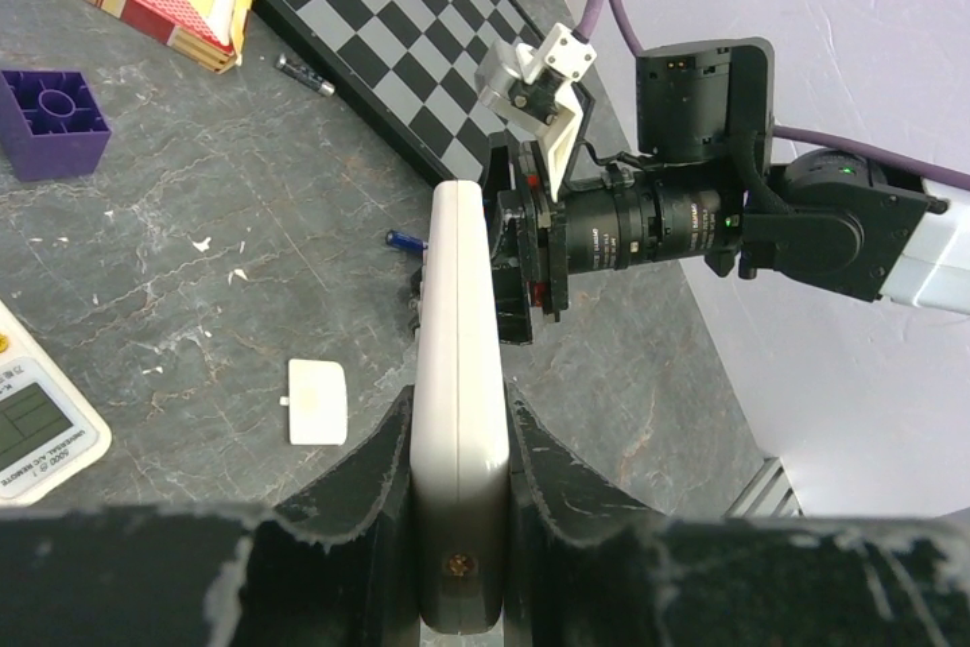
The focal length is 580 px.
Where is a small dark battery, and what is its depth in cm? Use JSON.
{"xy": [295, 70], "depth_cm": 40.2}
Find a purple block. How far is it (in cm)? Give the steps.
Pixel: (54, 134)
Edges: (50, 72), (50, 178)
Span in pixels = 178 - 72 = 106 px
Actual span: about 4.7 cm
Depth = focal length * actual span / span in pixels = 580 * 4.7 / 106 = 25.7 cm
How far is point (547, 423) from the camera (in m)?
0.468
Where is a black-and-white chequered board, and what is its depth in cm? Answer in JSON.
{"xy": [399, 47], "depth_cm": 46.5}
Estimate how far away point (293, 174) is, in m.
0.379
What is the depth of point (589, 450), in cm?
49.4
